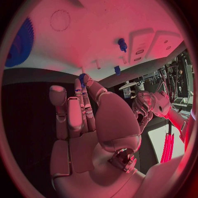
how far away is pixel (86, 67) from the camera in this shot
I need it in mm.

Approximately 145 mm

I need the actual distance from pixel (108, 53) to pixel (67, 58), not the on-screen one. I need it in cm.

Approximately 9.1 cm

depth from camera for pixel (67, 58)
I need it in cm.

Approximately 8.9 cm

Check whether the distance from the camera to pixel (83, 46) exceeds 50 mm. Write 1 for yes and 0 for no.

1

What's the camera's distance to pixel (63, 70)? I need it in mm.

Approximately 121 mm

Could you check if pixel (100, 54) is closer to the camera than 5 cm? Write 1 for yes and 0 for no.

0

